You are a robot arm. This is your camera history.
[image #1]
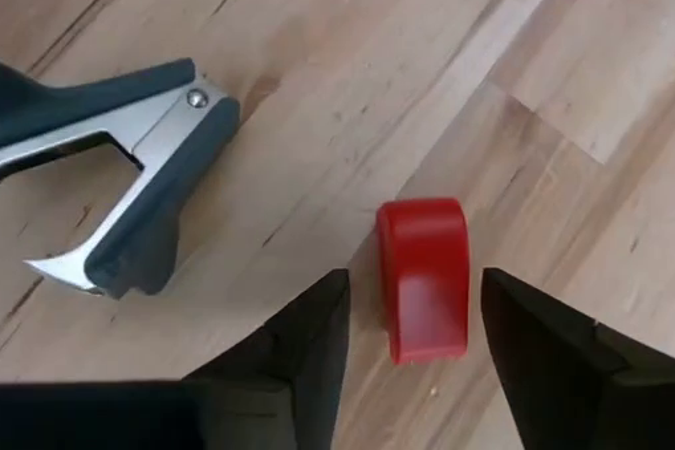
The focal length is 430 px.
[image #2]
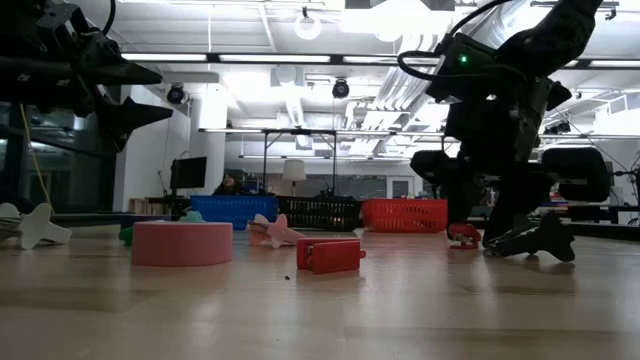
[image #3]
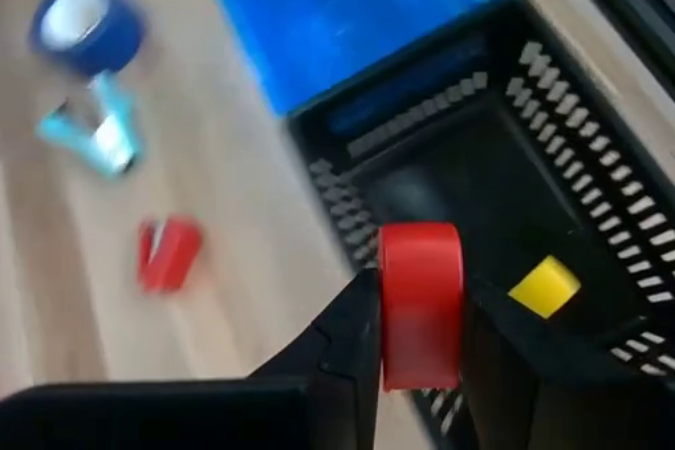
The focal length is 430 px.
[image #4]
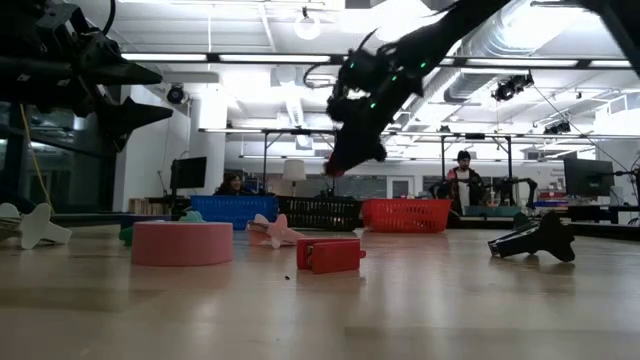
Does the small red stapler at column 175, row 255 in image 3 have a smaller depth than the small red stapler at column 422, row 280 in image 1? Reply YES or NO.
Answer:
NO
